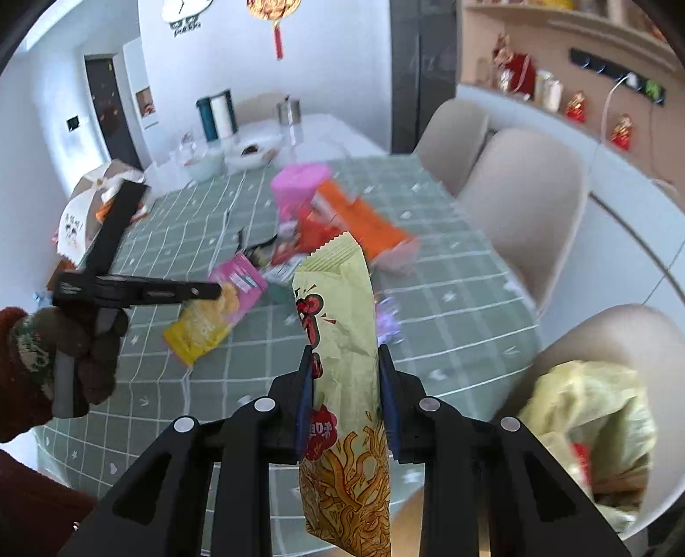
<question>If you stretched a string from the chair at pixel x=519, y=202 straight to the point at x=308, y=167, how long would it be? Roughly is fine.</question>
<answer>Roughly 71 centimeters.</answer>
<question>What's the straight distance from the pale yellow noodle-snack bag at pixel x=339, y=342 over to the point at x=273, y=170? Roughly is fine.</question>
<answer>Roughly 63 centimeters.</answer>
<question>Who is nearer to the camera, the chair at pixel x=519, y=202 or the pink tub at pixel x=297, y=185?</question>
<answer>The pink tub.</answer>
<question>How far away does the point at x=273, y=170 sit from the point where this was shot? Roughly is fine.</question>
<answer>Roughly 63 centimeters.</answer>
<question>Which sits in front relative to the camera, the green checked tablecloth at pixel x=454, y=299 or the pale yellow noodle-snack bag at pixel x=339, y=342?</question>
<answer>The pale yellow noodle-snack bag.</answer>
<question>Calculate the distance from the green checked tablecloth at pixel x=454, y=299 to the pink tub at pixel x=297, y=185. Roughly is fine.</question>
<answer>Roughly 26 centimeters.</answer>
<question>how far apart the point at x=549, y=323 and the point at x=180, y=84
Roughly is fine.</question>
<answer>Roughly 265 centimeters.</answer>
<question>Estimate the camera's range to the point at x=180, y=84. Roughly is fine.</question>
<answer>Roughly 132 centimeters.</answer>
